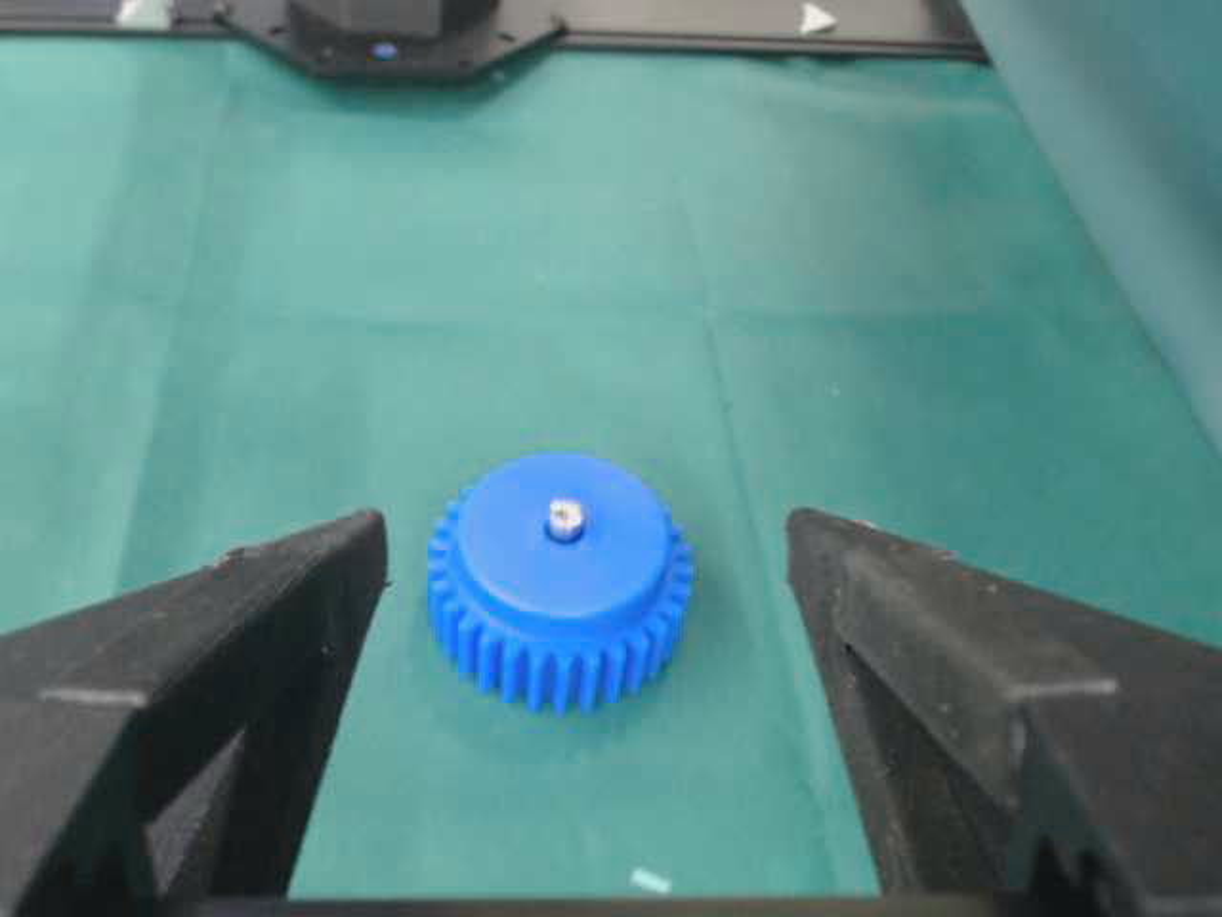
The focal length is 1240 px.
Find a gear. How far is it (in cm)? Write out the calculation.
Pixel: (562, 572)
Edge pixels: (428, 582), (692, 582)
Size in the image = 692 - 428 = 264 px
Actual size ≈ 9.0 cm
Distance = focal length * actual size / size in the image = 1240 * 9.0 / 264 = 42.3 cm
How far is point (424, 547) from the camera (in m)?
0.460
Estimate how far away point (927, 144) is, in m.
0.693
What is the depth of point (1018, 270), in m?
0.622
